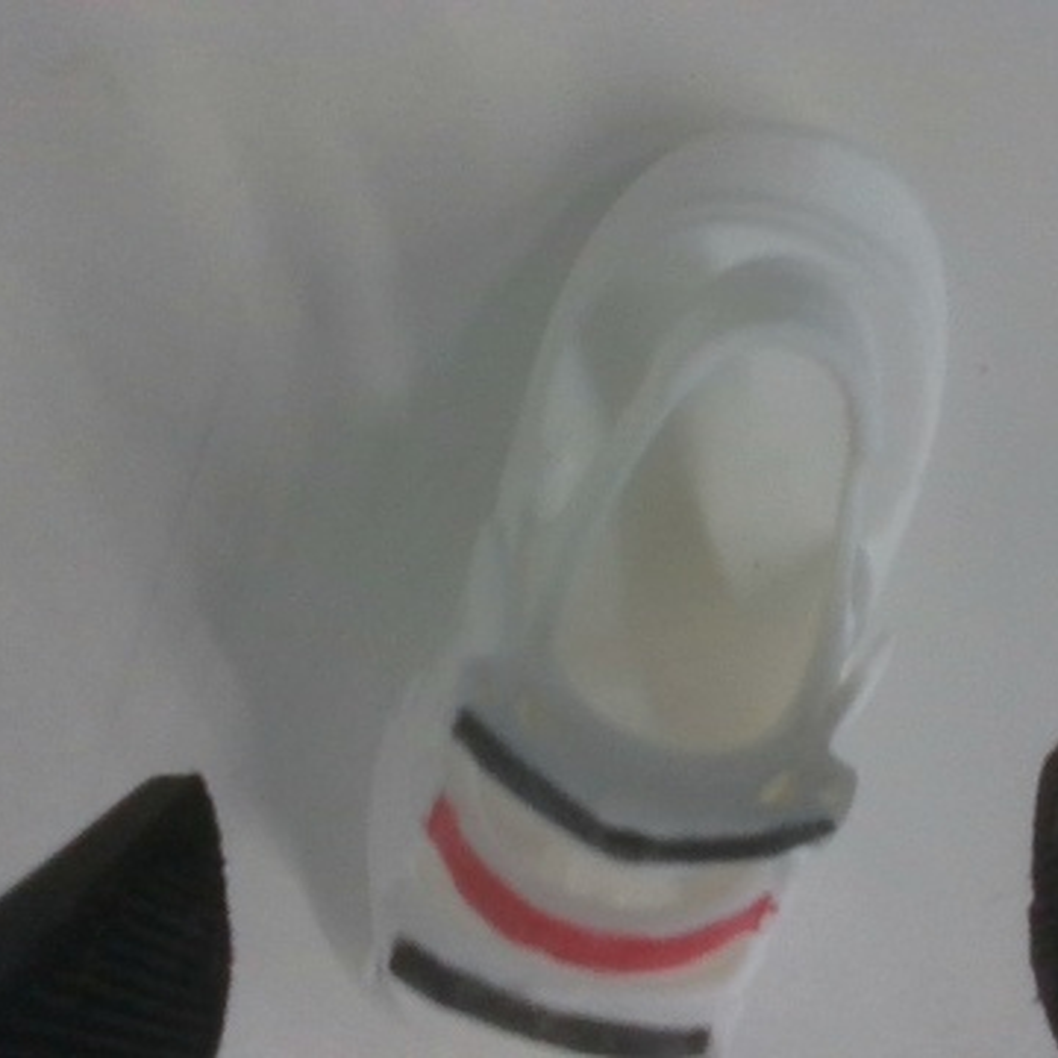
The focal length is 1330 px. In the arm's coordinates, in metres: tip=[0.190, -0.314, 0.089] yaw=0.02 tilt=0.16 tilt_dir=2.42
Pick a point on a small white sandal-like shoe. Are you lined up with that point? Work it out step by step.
Small white sandal-like shoe: at (665, 559)
Spot straight below the gripper: (680, 633)
Gap right in the image ≈ -0.002 m
Gap up in the image ≈ 0.010 m
Image right, in the arm's axes = (cos(yaw), sin(yaw)) = (cos(0.02), sin(0.02)) = (1.000, 0.020)
Image up, in the arm's axes = (-sin(yaw), cos(yaw)) = (-0.020, 1.000)
Move = gap right * image right + gap up * image up = -0.002 * (1.000, 0.020) + 0.010 * (-0.020, 1.000) = (-0.002, 0.010) m
New position = tip + move = (0.190, -0.314) + (-0.002, 0.010) = (0.188, -0.304) m
Distance to move = sqrt((-0.002)^2 + 0.010^2) = 0.010 m
Lined up (within 0.02 m)? 0.010 < 0.02, so yes
